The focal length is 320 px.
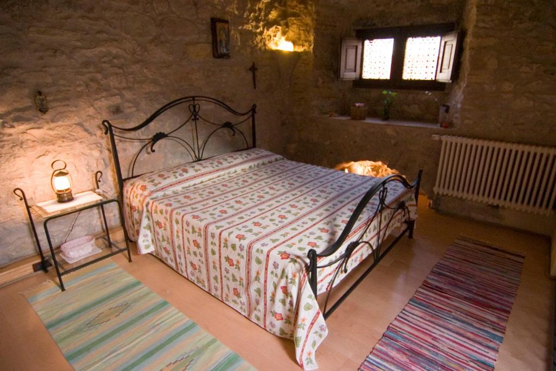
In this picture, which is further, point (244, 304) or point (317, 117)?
point (317, 117)

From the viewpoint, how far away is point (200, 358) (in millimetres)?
1982

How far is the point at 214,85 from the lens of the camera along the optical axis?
12.7 ft

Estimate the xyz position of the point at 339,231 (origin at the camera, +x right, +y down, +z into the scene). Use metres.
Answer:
(0.43, 0.32, 2.22)

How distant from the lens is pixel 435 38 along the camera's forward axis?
14.1ft

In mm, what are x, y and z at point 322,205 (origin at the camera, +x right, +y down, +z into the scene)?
(377, 166, 2684)

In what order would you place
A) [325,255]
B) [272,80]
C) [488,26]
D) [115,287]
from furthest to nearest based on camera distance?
[272,80] → [488,26] → [115,287] → [325,255]

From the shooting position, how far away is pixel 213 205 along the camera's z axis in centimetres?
271

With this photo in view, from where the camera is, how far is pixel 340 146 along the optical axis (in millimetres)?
4809

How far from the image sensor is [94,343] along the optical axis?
2.10m

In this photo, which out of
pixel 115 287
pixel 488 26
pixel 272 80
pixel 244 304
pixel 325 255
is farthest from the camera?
pixel 272 80

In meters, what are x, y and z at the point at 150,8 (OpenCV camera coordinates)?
(-1.26, -1.75, 3.12)

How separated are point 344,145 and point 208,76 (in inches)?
86.8

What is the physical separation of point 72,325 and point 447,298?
2827 millimetres

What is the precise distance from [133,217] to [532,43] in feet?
14.0

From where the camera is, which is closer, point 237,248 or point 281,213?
point 237,248

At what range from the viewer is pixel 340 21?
472cm

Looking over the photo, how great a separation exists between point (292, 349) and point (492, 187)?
301 cm

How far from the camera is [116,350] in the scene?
2.05 metres

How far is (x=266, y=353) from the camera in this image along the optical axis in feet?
6.61

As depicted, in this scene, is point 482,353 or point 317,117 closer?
point 482,353

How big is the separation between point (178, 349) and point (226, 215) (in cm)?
97

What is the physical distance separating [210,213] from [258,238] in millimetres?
603
